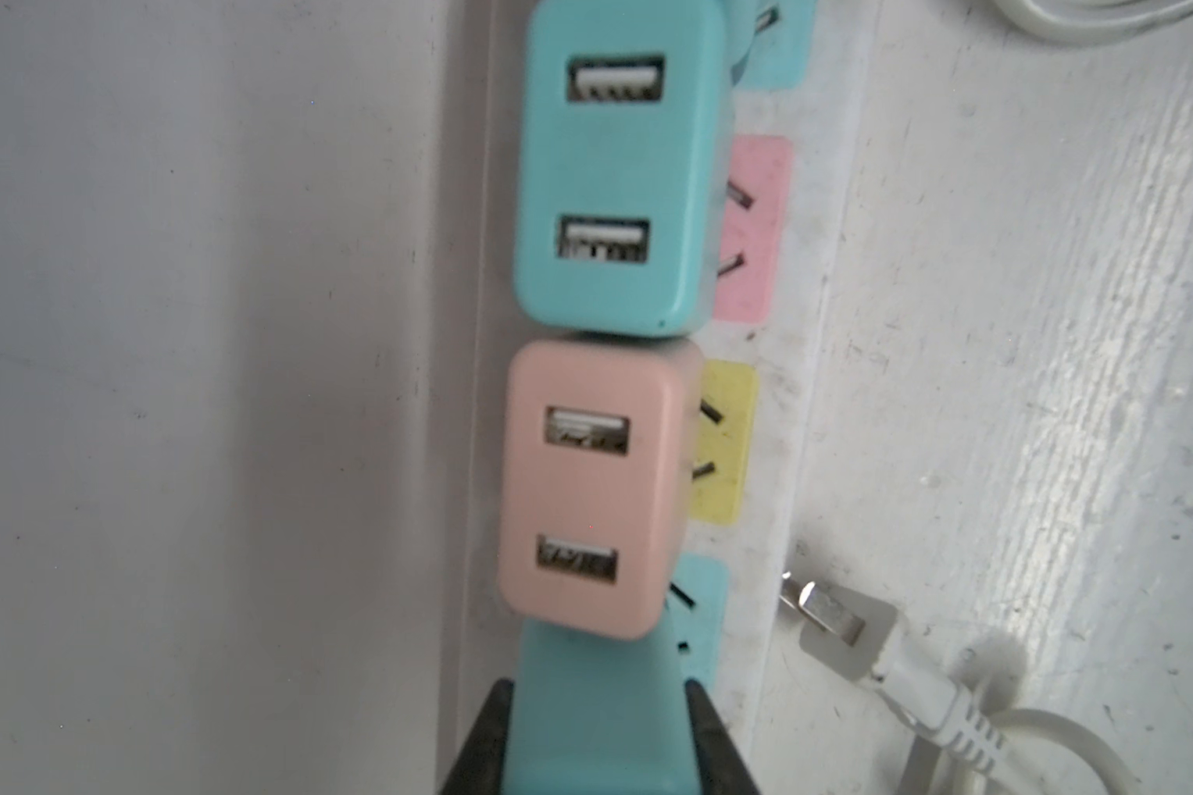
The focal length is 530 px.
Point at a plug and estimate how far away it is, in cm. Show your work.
Pixel: (601, 402)
Endpoints: (582, 628), (608, 341)
Size in the image = sqrt((608 - 582)**2 + (628 - 341)**2) = 288 px
True size ~ 4.0 cm
Distance = focal length * true size / size in the image = 530 * 4.0 / 288 = 7.4 cm
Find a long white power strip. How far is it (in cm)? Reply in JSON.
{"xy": [810, 115], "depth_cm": 10.3}
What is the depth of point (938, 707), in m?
0.12
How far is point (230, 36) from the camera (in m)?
0.16
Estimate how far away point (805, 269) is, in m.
0.11
